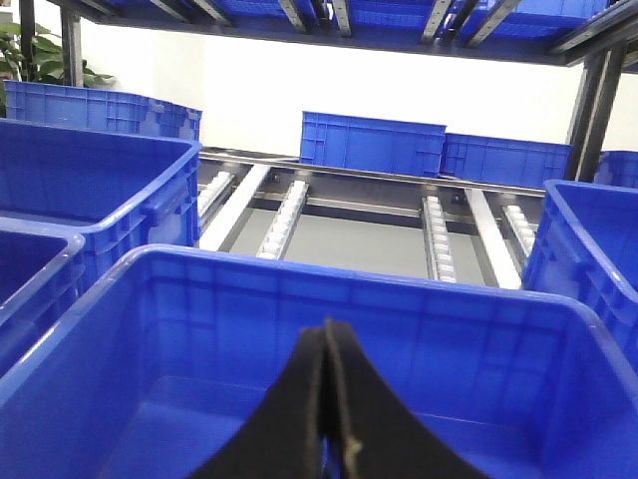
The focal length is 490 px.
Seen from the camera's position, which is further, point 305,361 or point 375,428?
point 305,361

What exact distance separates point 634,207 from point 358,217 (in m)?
0.542

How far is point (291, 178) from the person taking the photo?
114.3 cm

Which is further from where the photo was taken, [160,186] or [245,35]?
[245,35]

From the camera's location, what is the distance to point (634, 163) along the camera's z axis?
68.37 inches

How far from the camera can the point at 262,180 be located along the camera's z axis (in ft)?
3.560

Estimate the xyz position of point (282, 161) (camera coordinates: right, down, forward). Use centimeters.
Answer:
(-8.0, -16.1, 118.3)

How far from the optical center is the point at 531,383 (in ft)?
1.599

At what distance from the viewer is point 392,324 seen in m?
0.477

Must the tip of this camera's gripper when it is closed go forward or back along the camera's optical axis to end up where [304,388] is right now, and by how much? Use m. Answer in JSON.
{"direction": "back", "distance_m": 0.032}

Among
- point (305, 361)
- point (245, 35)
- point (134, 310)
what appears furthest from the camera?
point (245, 35)

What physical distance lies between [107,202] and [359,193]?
0.547 m

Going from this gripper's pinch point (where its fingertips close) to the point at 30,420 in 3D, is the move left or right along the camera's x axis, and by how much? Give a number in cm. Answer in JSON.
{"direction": "left", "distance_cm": 19.3}

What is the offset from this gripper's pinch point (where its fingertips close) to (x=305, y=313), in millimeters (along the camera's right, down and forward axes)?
(-13, 53, 368)

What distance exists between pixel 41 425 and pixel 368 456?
35.5cm

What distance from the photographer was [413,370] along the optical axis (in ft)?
1.637

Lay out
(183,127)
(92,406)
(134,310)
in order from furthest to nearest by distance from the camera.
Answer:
(183,127), (134,310), (92,406)

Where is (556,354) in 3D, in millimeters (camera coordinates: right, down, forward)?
(224, 118, 461)

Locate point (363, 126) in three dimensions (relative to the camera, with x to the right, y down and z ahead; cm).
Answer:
(14.3, -30.7, 148.0)

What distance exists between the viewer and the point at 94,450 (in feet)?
1.388

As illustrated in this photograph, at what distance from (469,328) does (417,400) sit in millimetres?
105

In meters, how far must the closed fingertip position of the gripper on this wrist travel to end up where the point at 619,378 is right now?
0.341

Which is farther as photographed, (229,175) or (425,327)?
(229,175)

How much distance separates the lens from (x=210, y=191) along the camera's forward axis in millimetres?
1033

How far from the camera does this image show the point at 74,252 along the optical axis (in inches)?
18.15

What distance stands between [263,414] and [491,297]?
411 mm

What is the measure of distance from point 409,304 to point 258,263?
148 millimetres
